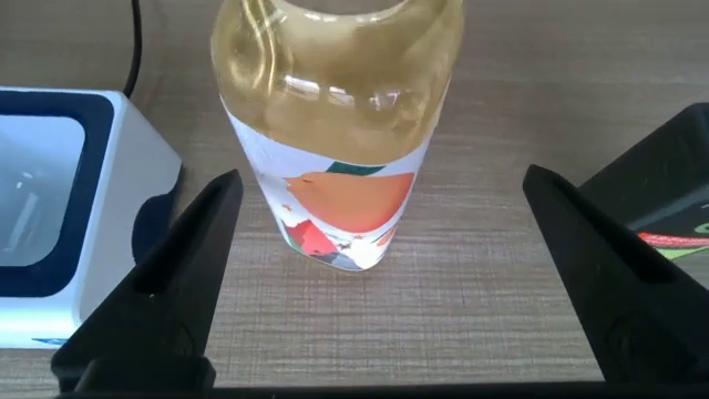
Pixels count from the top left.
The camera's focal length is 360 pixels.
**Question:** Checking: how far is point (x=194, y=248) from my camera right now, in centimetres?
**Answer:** Depth: 9 centimetres.

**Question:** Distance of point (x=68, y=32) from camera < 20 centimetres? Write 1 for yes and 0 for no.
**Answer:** 0

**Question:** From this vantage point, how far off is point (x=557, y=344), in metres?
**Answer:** Depth: 0.19 metres.

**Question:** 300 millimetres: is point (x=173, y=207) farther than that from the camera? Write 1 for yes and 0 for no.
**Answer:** 0

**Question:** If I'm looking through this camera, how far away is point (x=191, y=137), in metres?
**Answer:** 0.23 metres or so.

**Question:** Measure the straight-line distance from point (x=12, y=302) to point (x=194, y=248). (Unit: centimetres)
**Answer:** Looks like 11 centimetres.

